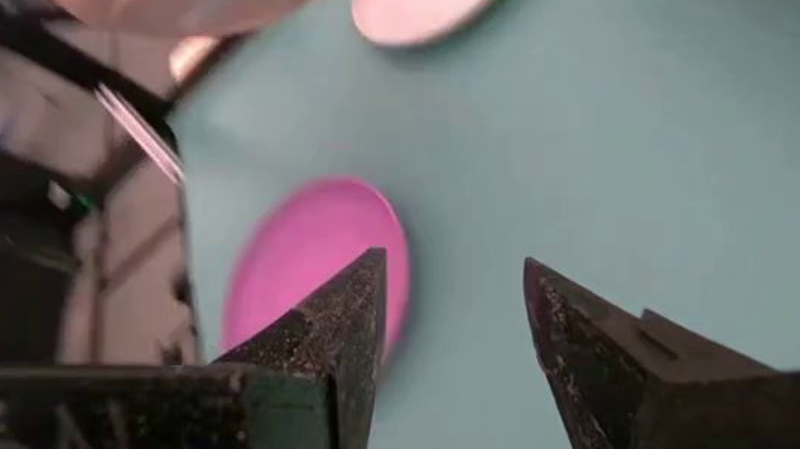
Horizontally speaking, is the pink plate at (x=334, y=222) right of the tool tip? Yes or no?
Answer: no
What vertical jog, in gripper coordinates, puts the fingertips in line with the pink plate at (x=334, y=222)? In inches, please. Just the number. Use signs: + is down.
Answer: 5.1
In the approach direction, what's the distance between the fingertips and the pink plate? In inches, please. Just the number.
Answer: 11.6
